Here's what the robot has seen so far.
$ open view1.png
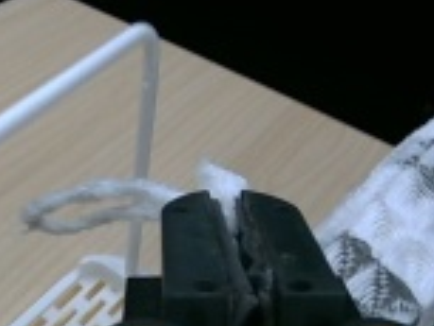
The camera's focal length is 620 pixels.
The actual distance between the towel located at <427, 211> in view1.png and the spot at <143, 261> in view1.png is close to 28.9 centimetres.
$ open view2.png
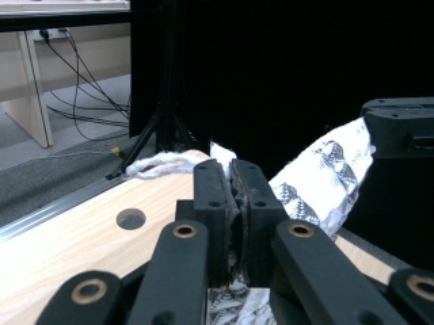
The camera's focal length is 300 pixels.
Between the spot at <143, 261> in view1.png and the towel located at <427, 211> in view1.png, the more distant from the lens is the spot at <143, 261> in view1.png.
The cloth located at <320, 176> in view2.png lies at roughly 13.5 centimetres from the camera.
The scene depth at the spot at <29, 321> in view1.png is 33.8 centimetres.
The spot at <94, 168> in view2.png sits 150.5 centimetres from the camera.
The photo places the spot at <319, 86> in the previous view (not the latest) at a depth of 116.8 centimetres.
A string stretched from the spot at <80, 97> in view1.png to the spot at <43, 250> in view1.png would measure 17.4 centimetres.
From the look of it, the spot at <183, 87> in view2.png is 142.5 centimetres from the camera.
